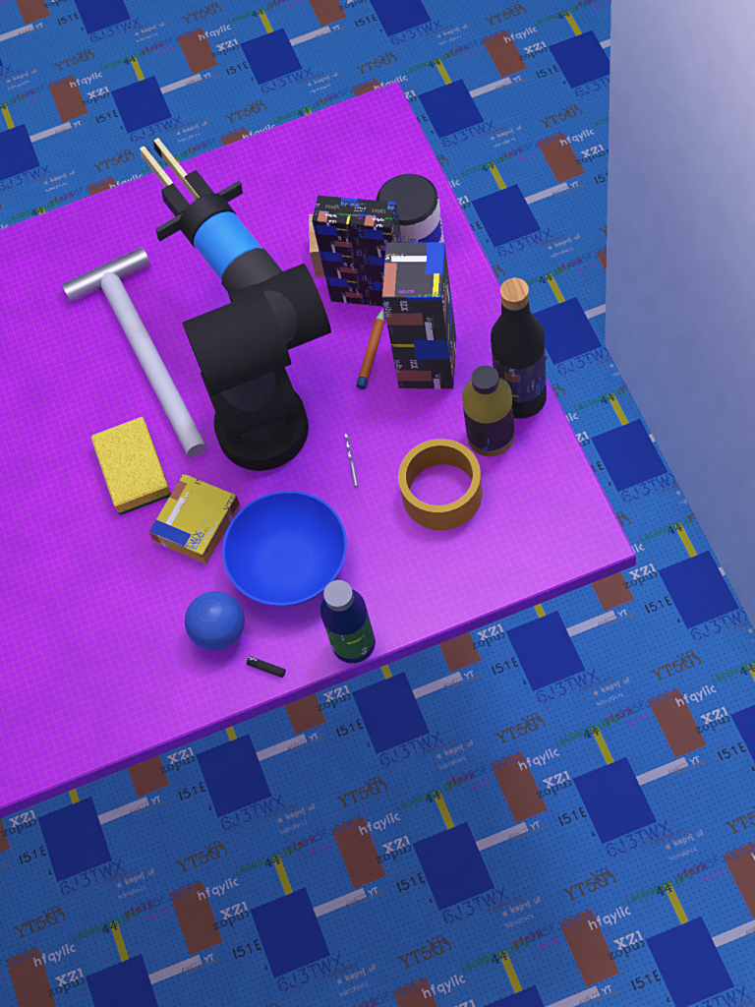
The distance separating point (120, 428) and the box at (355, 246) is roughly 0.4 m.
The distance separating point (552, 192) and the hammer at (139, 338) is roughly 1.4 m.
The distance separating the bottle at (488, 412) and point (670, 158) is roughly 0.6 m.
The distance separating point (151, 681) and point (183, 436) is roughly 0.3 m.
